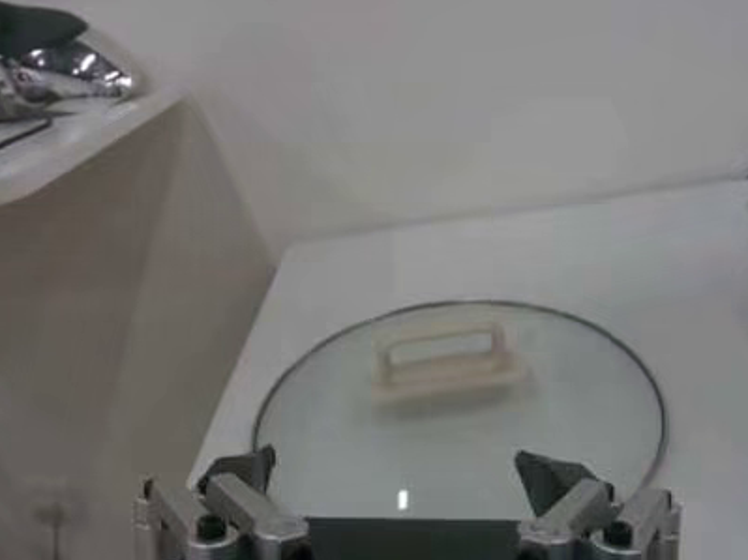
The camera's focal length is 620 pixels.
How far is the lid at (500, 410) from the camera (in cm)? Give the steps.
True size: about 28.3 cm
Endpoints: (263, 410), (664, 410)
Size in the image = 664 - 263 = 401 px
Depth = focal length * true size / size in the image = 620 * 28.3 / 401 = 43.8 cm
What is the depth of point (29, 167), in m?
0.419
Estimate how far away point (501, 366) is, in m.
0.409
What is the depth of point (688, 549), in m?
0.313
